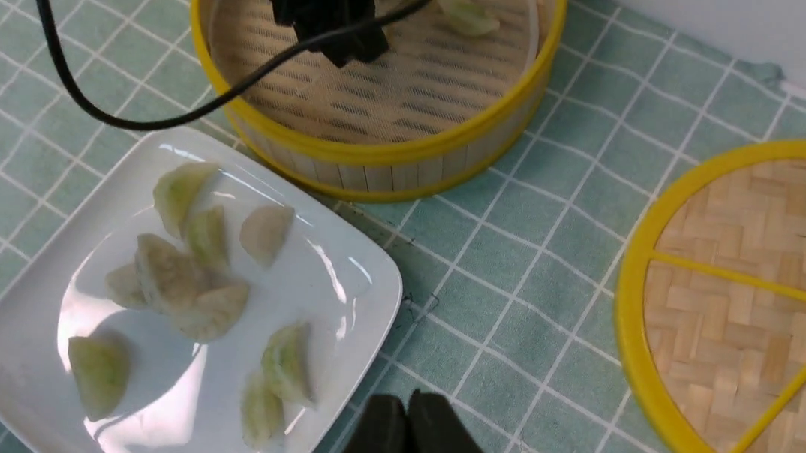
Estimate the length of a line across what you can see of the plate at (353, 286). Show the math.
True size ≈ 24.2 cm
Edges: (58, 233), (320, 442)
Apparent size = sqrt((320 - 58)^2 + (442 - 233)^2) = 335 px
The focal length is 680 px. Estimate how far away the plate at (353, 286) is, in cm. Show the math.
Depth = focal length * true size / apparent size = 680 * 24.2 / 335 = 49.1 cm
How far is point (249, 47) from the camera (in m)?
0.508
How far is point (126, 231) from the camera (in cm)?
50.2
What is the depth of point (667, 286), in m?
0.441
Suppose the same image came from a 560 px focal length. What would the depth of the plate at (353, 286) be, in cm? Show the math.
Depth = focal length * true size / apparent size = 560 * 24.2 / 335 = 40.5 cm
